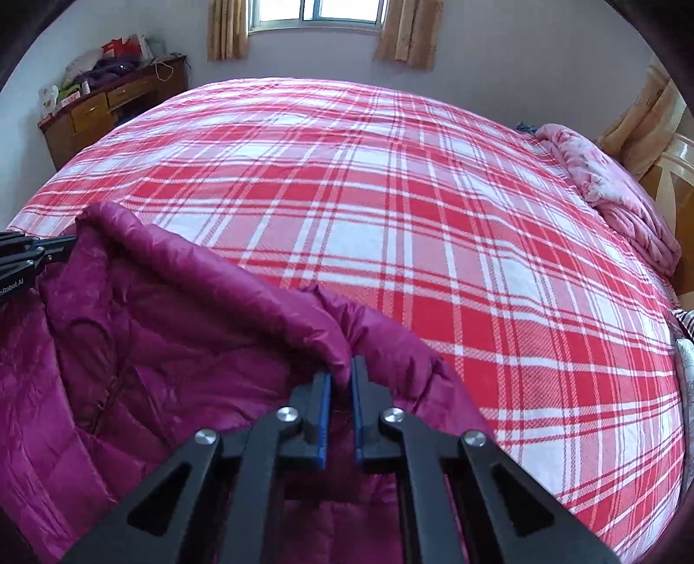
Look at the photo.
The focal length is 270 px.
1. I want to know how far the jacket @ (152, 347) is from the camera. (Unit: cm) Round it. Just the number.
13
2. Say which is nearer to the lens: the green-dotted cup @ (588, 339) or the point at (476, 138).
Green-dotted cup not found.
3. How far away from the viewer does the point at (402, 400) sit in cm? Round it. Just the number.
12
